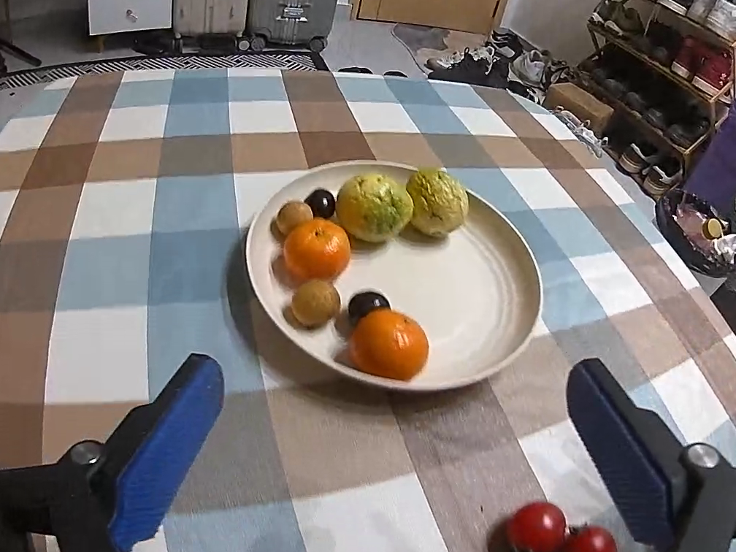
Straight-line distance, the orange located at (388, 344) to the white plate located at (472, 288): 0.12 metres.
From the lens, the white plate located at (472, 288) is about 0.36 metres away.
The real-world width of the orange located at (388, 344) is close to 0.05 metres.
